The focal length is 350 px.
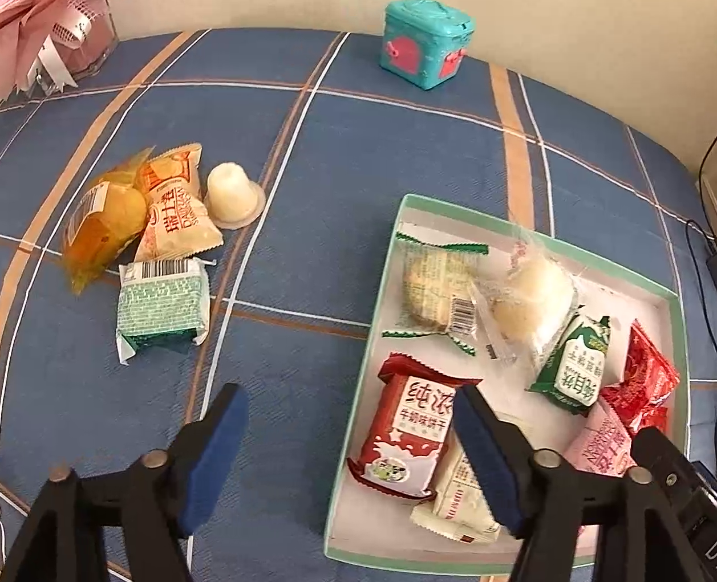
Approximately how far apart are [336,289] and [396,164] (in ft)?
0.400

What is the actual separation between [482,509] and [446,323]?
0.117 m

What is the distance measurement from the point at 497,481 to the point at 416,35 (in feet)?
1.181

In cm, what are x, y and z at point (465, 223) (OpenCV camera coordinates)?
(7.7, -4.9, 24.0)

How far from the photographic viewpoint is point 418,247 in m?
0.223

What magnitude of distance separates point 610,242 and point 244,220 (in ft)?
1.087

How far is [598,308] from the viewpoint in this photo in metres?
0.248

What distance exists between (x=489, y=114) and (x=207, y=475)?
1.251 ft

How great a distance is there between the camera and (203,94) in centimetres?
29.6

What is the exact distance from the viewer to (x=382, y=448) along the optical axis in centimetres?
17.2

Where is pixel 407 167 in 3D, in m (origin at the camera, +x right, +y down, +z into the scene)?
(0.041, -0.102, 0.276)

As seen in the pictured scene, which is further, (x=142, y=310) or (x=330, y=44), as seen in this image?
(x=330, y=44)

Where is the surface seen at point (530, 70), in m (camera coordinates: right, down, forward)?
(0.251, -0.318, 0.388)

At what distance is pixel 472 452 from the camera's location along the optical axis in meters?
0.088

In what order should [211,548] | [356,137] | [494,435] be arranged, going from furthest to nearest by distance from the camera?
1. [356,137]
2. [211,548]
3. [494,435]

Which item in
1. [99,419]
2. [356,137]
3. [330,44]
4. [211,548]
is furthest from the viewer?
[330,44]

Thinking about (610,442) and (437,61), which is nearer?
(610,442)

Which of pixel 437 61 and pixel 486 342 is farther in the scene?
pixel 437 61

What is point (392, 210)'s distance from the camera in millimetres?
260

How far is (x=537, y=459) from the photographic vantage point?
0.225ft

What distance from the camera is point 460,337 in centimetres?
21.2

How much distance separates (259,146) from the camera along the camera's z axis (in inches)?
10.73

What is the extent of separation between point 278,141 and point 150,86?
0.672ft
